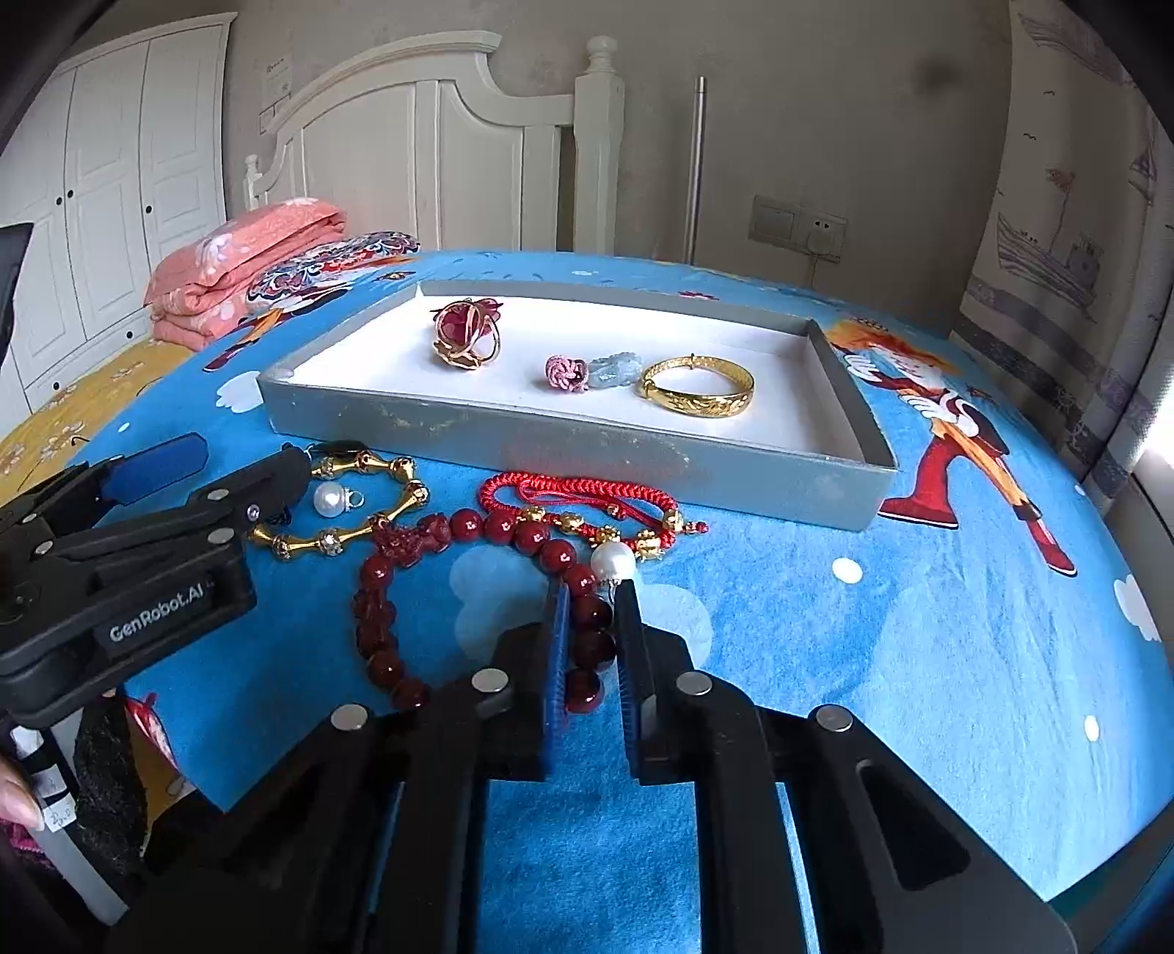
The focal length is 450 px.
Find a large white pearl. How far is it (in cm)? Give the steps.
Position in the image: (613, 564)
Endpoints: (590, 561), (635, 561)
Apparent size = 635 - 590 = 45 px
Real size: about 1.4 cm
Depth = focal length * real size / apparent size = 450 * 1.4 / 45 = 14.0 cm
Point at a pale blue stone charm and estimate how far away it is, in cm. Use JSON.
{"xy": [621, 369], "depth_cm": 23.0}
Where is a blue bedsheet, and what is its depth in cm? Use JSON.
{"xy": [585, 849], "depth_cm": 7.9}
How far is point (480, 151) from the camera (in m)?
0.77
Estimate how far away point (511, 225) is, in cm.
86.0
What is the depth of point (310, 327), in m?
0.34
